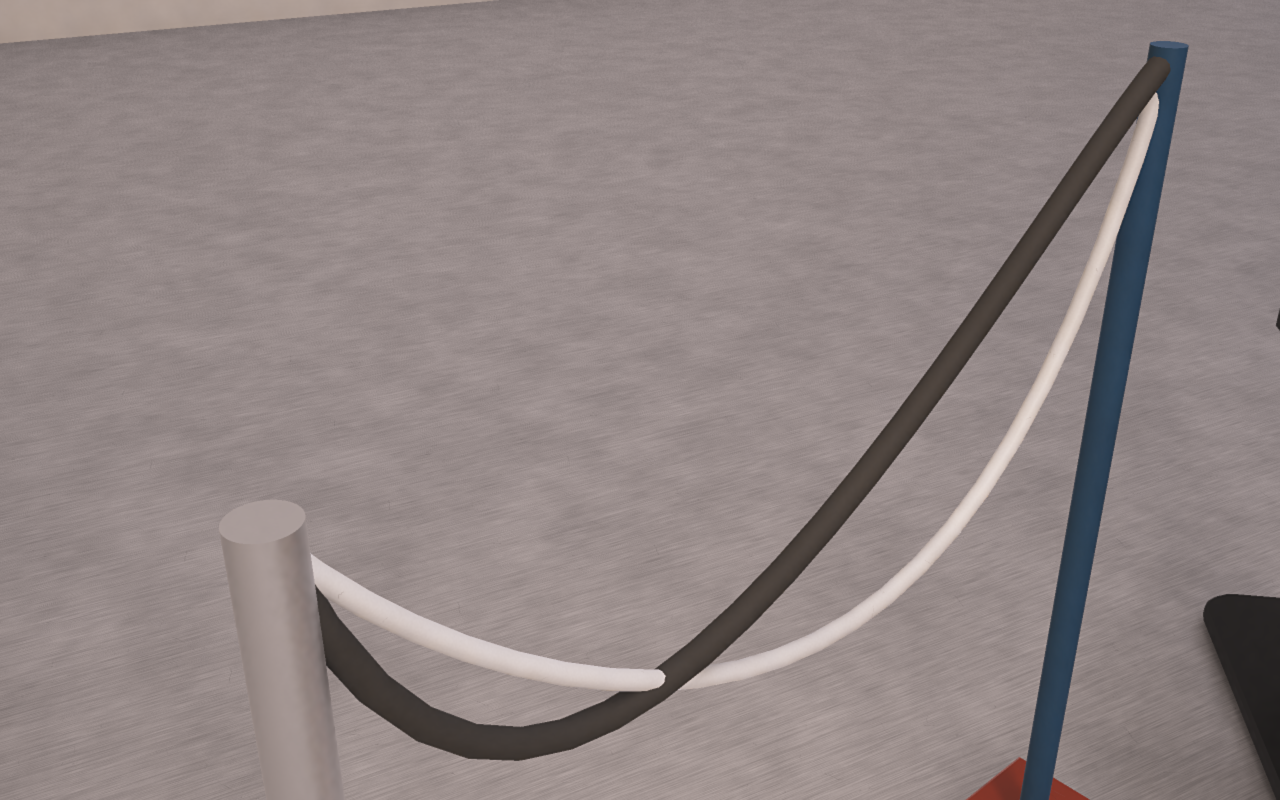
Of point <940, 393> and point <931, 528>, the shallower in depth is point <940, 393>.
The depth of point <1175, 497> is 101.7 cm.
Relative to the camera, point <1253, 585> sits at a depth of 90.9 cm.
Of point <122, 371> and point <1044, 754>, the one sitting further away is point <122, 371>.
The straight-line distance between point <1044, 754> and point <931, 528> is 33.2 cm.
The distance between the lens and point <507, 696> is 80.3 cm.
A string stretched from point <1253, 585> to point <122, 371> would measure 99.9 cm.
